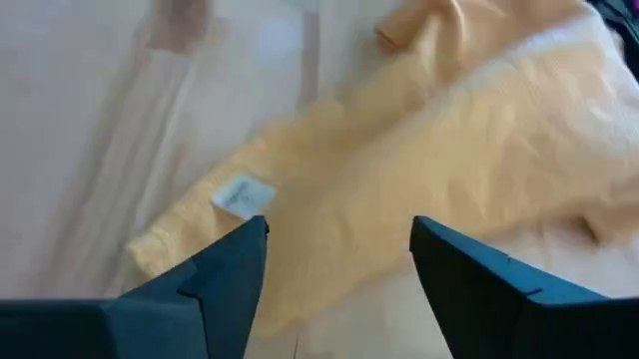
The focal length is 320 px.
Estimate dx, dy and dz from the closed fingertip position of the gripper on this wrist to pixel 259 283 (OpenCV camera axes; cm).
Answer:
(-2.8, 1.1, -1.6)

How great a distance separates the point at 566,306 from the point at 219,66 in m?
0.241

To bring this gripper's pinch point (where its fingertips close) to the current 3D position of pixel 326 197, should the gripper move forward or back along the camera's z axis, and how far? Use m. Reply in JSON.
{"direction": "forward", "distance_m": 0.072}

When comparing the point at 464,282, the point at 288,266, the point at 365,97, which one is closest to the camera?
the point at 464,282

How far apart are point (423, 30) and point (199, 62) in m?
0.178

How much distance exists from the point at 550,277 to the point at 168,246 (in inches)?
6.43

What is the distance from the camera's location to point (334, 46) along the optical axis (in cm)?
28.3

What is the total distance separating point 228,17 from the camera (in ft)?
0.864

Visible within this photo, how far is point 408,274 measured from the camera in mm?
201

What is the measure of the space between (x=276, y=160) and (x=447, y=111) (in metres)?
0.117

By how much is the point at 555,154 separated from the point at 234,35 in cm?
25.1

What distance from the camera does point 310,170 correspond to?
21.2cm

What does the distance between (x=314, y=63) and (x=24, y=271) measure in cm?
22.5

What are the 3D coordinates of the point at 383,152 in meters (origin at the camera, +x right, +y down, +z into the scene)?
(0.039, -0.017, 0.194)

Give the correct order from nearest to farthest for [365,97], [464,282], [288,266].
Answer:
[464,282] < [288,266] < [365,97]

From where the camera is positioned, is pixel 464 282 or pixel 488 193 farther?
pixel 488 193

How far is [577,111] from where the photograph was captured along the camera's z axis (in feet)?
0.745

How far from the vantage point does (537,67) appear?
0.231 m

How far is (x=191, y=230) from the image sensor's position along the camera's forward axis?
17.6 centimetres

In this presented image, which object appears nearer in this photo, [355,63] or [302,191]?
[302,191]

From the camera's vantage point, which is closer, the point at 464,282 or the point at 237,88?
the point at 464,282

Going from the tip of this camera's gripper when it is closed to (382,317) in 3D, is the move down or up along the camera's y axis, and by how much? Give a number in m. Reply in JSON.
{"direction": "down", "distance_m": 0.060}

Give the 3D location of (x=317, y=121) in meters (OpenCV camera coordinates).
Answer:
(-0.002, -0.042, 0.231)

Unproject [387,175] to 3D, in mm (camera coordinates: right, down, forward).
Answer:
(40, -3, 189)

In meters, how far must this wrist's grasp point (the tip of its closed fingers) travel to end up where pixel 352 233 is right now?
0.068

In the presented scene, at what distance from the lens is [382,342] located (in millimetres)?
178

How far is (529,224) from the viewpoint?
0.816ft
